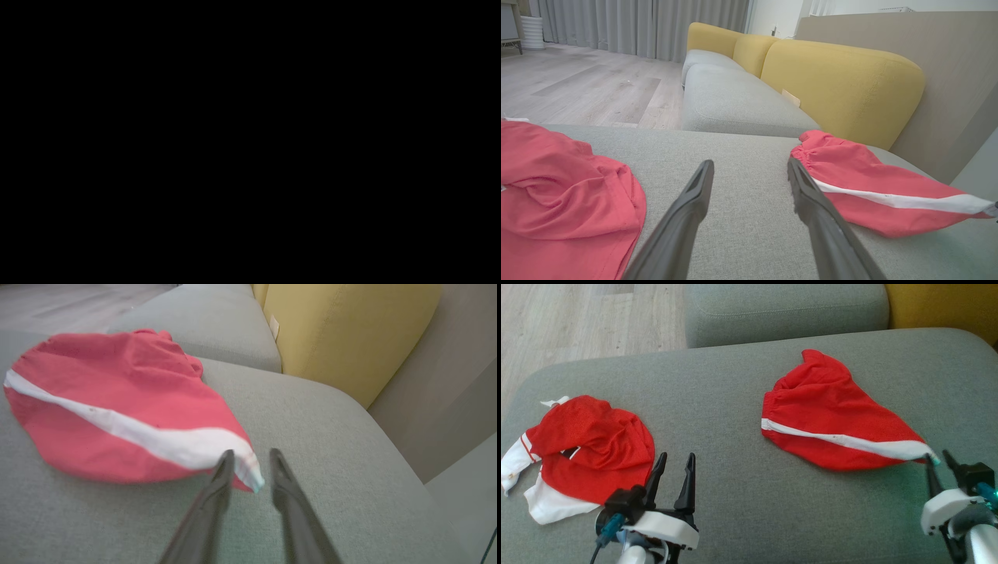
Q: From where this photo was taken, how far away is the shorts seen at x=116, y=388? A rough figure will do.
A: ~19 cm
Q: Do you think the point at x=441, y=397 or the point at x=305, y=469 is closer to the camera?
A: the point at x=305, y=469
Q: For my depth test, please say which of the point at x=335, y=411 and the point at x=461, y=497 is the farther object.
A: the point at x=461, y=497
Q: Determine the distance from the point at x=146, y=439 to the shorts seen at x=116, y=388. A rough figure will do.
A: ~9 cm
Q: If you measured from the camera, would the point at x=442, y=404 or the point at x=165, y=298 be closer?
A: the point at x=442, y=404
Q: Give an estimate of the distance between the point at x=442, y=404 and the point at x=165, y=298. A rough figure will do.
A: ~102 cm
